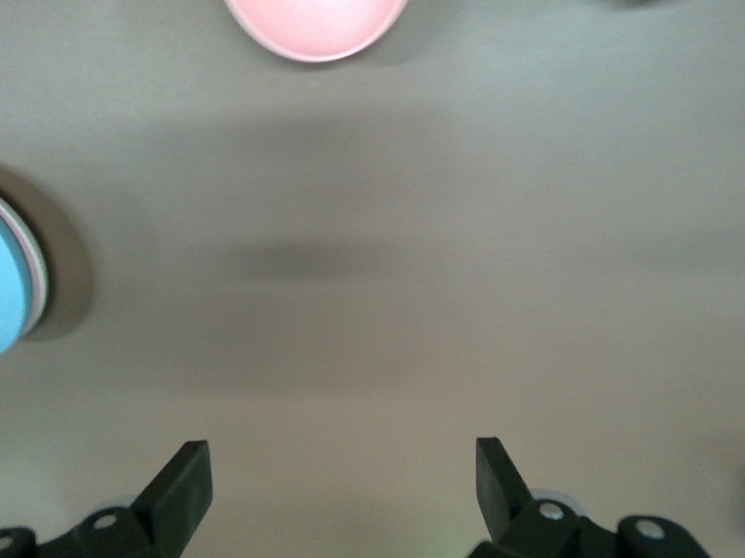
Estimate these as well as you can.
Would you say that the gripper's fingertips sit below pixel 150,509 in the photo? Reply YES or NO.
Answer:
NO.
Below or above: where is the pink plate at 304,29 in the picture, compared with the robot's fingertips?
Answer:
In the picture, the pink plate at 304,29 is above the robot's fingertips.
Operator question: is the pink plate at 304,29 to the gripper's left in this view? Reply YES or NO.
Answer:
YES
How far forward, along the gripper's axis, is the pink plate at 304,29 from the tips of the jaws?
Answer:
It's 0.208 metres.
